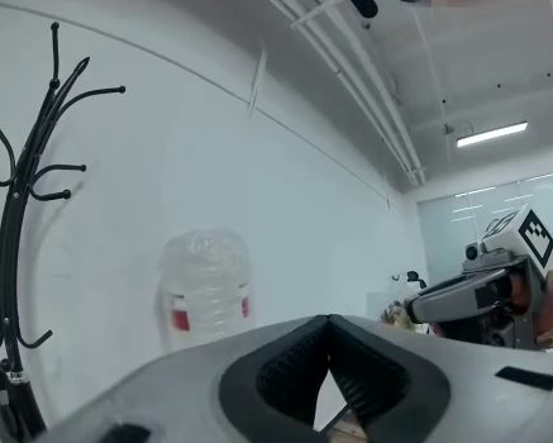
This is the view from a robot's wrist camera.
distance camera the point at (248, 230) 97 cm.
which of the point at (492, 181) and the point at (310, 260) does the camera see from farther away The point at (492, 181).
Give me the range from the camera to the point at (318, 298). 119 cm.
